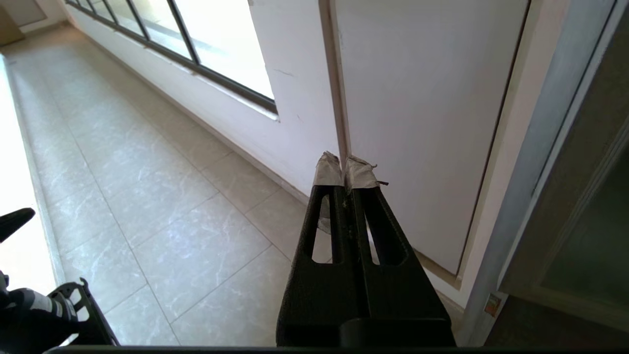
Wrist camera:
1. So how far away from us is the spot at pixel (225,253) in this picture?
Approximately 5.7 feet
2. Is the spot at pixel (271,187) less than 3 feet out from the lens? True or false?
False
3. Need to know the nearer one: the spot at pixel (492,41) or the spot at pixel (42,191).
The spot at pixel (492,41)
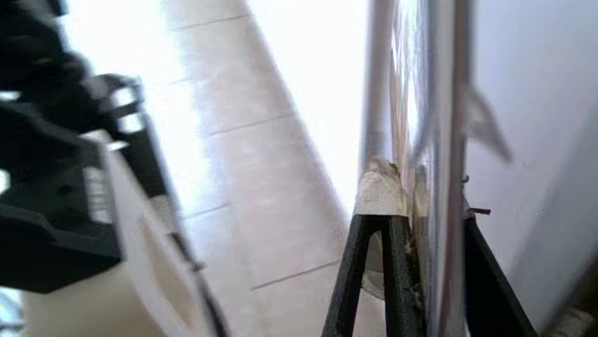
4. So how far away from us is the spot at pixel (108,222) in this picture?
Approximately 1.0 feet
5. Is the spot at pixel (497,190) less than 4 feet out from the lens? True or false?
True
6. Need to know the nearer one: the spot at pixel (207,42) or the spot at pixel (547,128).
The spot at pixel (547,128)
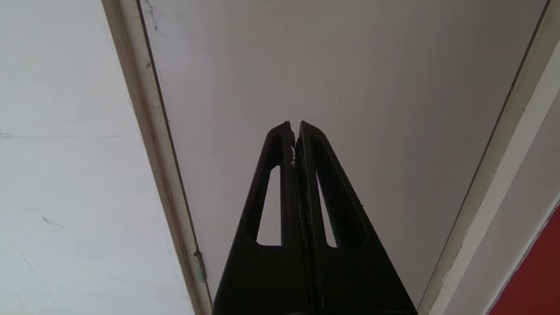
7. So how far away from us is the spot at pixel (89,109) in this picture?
Approximately 1.8 feet
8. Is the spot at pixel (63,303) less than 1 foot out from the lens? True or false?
False
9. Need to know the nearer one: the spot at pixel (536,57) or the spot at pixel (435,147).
The spot at pixel (536,57)
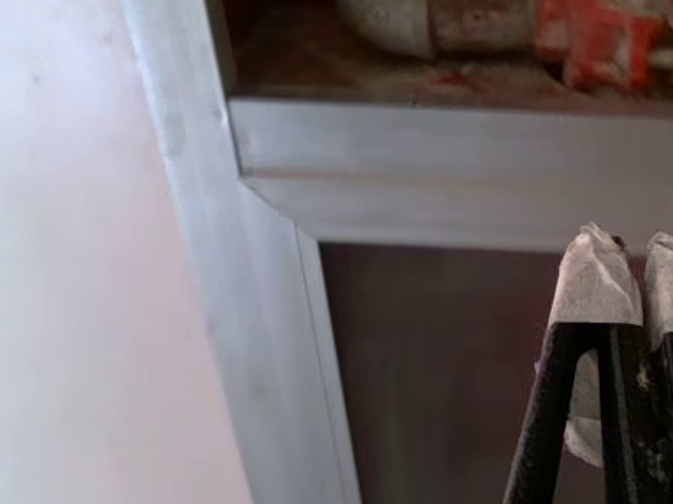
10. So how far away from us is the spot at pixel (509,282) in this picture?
Approximately 1.6 feet
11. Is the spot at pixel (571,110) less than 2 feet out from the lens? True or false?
True
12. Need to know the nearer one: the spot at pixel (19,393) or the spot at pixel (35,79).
The spot at pixel (35,79)
